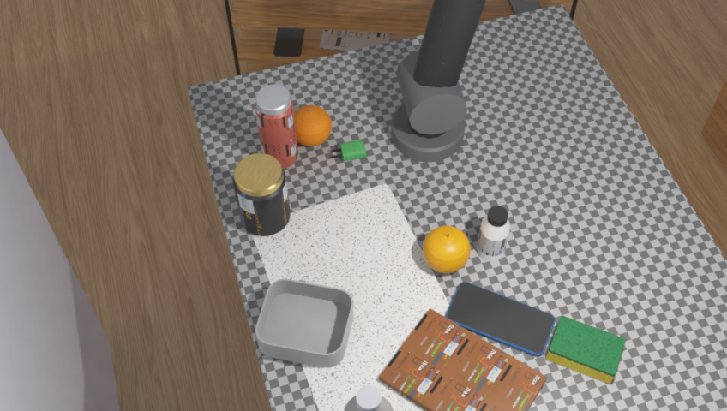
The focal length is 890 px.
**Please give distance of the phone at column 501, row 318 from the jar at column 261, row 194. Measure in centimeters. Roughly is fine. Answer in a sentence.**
The 3D distance between the phone at column 501, row 318 and the jar at column 261, row 194 comes to 40 cm.

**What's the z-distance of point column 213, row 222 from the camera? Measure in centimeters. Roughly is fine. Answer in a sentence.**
The range from the camera to point column 213, row 222 is 244 cm.

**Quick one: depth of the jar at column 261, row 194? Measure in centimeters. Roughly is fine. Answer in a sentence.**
The jar at column 261, row 194 lies at roughly 133 cm from the camera.

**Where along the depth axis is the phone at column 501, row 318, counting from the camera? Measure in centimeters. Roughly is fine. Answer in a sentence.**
In this image, the depth of the phone at column 501, row 318 is roughly 133 cm.

